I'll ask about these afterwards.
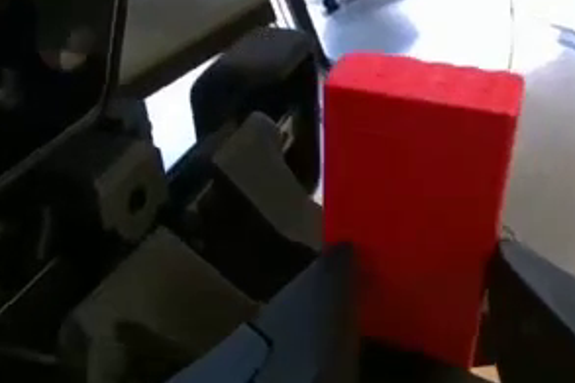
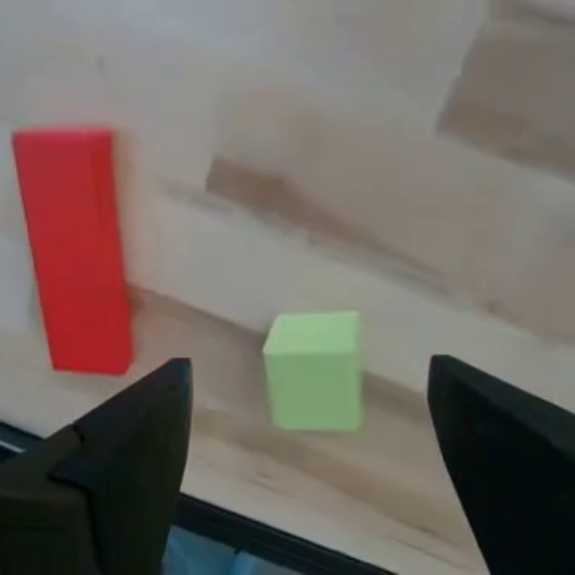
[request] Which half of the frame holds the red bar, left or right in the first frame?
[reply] Right
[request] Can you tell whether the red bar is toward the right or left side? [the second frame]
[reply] Left
